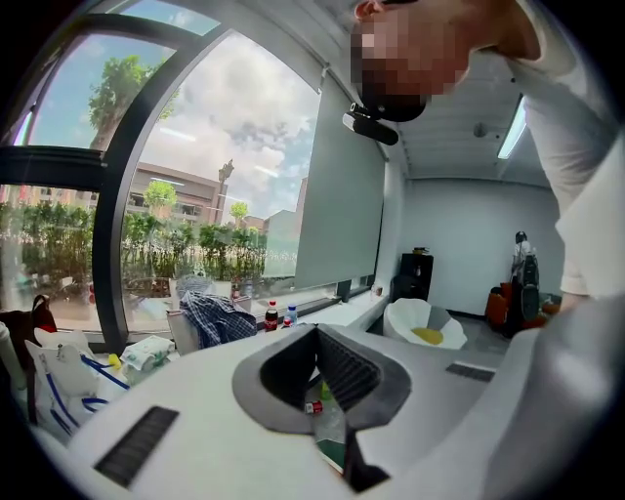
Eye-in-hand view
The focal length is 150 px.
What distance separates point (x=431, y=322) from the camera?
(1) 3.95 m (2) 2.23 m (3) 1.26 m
(3) 1.26 m

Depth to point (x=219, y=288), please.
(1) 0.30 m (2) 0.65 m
(2) 0.65 m

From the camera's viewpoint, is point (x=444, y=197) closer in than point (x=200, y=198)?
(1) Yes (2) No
(2) No

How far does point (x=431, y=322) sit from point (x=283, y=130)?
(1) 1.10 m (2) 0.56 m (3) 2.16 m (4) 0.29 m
(3) 2.16 m

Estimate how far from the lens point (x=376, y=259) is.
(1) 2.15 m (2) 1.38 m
(1) 2.15 m

